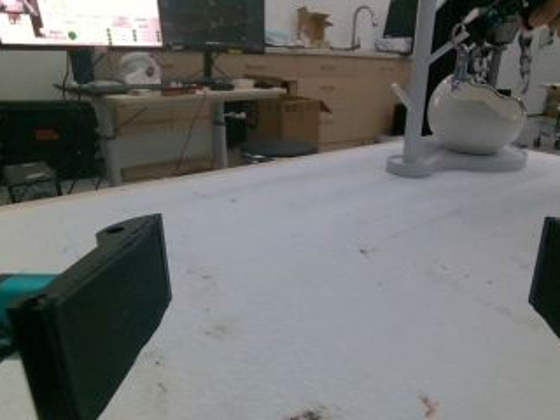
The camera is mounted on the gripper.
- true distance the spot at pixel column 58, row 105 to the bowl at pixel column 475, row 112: 2.4 metres
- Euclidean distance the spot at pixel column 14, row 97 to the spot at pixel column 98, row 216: 2.6 metres
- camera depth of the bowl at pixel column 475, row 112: 0.5 metres
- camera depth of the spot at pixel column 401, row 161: 0.5 metres
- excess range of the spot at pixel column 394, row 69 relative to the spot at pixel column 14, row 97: 0.7 metres
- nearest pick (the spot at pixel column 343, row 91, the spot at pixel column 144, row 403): The spot at pixel column 144, row 403
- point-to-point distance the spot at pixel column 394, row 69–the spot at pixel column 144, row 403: 3.4 metres
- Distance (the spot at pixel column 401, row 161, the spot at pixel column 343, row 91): 2.7 metres
